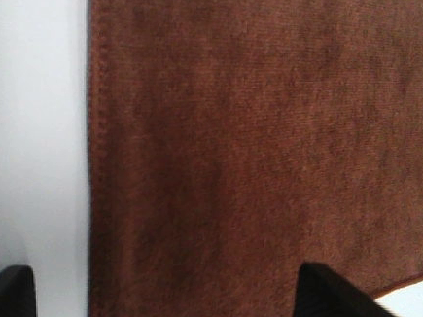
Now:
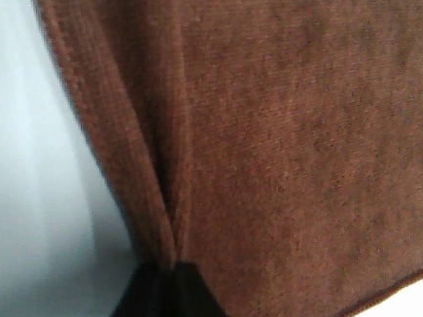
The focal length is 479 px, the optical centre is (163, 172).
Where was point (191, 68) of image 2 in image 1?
[237, 69]
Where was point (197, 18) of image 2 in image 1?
[244, 30]
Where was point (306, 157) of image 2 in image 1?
[322, 157]
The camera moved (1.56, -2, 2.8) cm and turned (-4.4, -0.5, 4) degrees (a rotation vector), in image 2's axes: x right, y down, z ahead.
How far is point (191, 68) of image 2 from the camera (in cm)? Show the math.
In image 1: (237, 69)
Lens distortion: small
With the camera's turn undone = (237, 69) rotated by (4.4, 0.5, -4) degrees = (234, 24)
Disparity in y = 24 - 68 = -44 px
Pixels from centre = 24 - 172 = -148 px
Depth = (focal length * move down - pixels from centre * move ahead) / disparity = (479 * (-2) - (-148) * 2.8) / (-44) = (-958 - (-414.4)) / (-44) = -543.6 / (-44) = 12.4 cm
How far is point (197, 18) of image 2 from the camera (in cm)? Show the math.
In image 1: (244, 30)
Lens distortion: small
With the camera's turn undone = (244, 30) rotated by (4.4, 0.5, -4) degrees = (239, -17)
Disparity in x = 239 - 197 = 42 px
Pixels from centre = 239 - 163 = 76 px
Depth = (focal length * move right - pixels from centre * move ahead) / disparity = (479 * 1.56 - 76 * 2.8) / 42 = (747.24 - 212.8) / 42 = 534.44 / 42 = 12.7 cm
